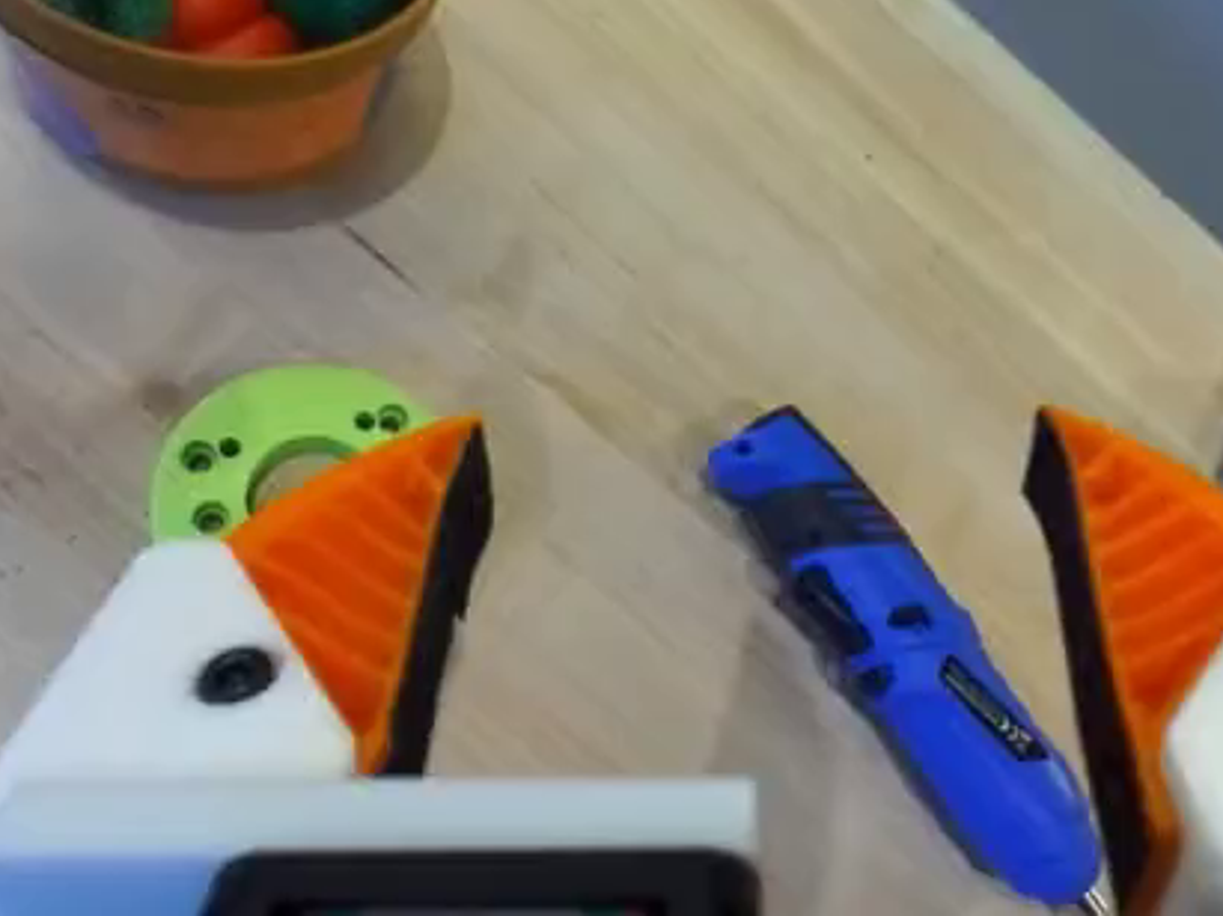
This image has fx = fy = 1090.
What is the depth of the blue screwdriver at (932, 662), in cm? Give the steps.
Real size: about 5.0 cm
Edges: (863, 711), (978, 631)
Size in the image = sqrt((978 - 863)^2 + (711 - 631)^2) = 140 px
Distance from the camera = focal length * real size / size in the image = 1090 * 5.0 / 140 = 38.9 cm
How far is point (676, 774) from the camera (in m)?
0.37
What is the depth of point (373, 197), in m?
0.40
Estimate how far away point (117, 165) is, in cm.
34.5
